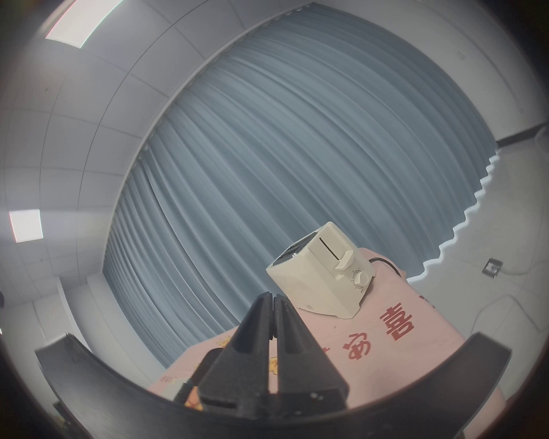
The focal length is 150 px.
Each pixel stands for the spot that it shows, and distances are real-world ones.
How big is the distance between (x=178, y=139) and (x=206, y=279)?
1340mm

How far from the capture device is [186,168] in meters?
1.164

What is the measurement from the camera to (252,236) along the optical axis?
103.6 cm

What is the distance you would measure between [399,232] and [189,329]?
2.259 metres

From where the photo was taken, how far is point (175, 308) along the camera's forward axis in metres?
1.369

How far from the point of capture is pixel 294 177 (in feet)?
3.059

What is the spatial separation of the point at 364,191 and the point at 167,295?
216.9 cm

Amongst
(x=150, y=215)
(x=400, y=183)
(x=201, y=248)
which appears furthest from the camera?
(x=150, y=215)

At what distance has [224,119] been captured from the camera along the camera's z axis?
40.32 inches

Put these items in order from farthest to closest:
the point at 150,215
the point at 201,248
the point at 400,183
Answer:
1. the point at 150,215
2. the point at 201,248
3. the point at 400,183

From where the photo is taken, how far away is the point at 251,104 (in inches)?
37.87

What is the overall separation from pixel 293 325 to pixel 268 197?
95.0 centimetres

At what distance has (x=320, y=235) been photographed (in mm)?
276

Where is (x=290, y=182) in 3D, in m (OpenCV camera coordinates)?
(0.106, -0.238, 0.941)

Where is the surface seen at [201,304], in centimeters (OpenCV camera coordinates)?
(-71.2, 83.7, 124.0)

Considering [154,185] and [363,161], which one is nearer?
[363,161]

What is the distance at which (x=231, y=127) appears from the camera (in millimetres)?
1011

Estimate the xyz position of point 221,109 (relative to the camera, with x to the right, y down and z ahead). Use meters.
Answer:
(-0.445, -0.917, 1.028)

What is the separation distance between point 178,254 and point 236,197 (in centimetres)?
84.3

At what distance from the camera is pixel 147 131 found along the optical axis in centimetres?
130.8

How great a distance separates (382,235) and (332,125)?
788mm

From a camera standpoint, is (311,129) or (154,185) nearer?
(311,129)

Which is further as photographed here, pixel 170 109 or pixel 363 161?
pixel 170 109
